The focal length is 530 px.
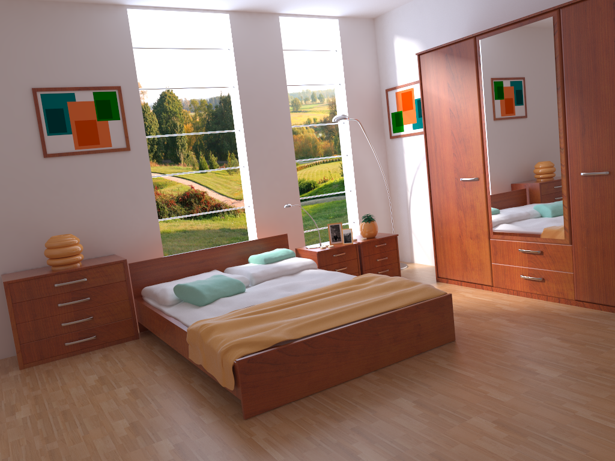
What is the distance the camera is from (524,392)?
8.17 feet

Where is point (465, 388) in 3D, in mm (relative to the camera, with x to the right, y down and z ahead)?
(771, 774, 2604)

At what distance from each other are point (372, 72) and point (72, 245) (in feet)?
11.3

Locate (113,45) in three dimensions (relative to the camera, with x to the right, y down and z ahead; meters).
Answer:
(-1.54, -1.47, 4.25)

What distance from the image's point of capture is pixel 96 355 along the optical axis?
3767 millimetres

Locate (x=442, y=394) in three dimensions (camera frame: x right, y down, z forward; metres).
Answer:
(0.65, 0.79, 2.57)

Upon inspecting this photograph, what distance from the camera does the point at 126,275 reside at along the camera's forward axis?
157 inches

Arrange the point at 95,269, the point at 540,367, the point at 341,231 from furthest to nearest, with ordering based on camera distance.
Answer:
the point at 341,231 > the point at 95,269 > the point at 540,367

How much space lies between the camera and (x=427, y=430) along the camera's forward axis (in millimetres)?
2254

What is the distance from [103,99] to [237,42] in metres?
1.32

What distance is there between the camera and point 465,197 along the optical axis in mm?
4321

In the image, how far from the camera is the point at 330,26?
5475 mm

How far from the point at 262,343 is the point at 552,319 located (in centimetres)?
197

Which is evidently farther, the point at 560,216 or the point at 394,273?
the point at 394,273

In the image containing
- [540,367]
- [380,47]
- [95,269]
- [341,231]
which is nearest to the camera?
[540,367]

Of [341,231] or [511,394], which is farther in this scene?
[341,231]

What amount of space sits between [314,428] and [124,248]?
261cm

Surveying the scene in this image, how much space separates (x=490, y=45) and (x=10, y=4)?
351 cm

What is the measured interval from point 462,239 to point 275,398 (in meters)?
2.43

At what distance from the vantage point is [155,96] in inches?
256

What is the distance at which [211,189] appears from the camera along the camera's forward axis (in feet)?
22.6

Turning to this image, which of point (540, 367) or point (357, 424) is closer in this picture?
point (357, 424)

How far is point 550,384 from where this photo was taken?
255 cm
